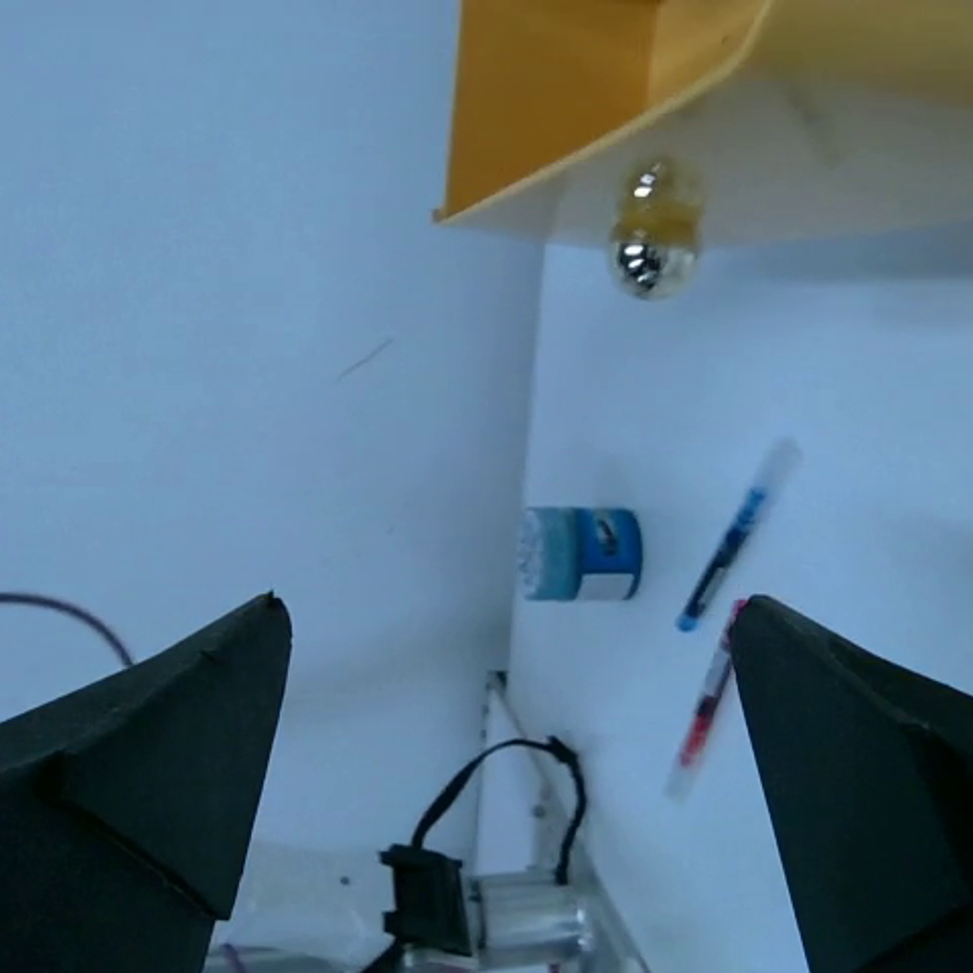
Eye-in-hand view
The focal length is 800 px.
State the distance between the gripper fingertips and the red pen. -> 33.9 centimetres
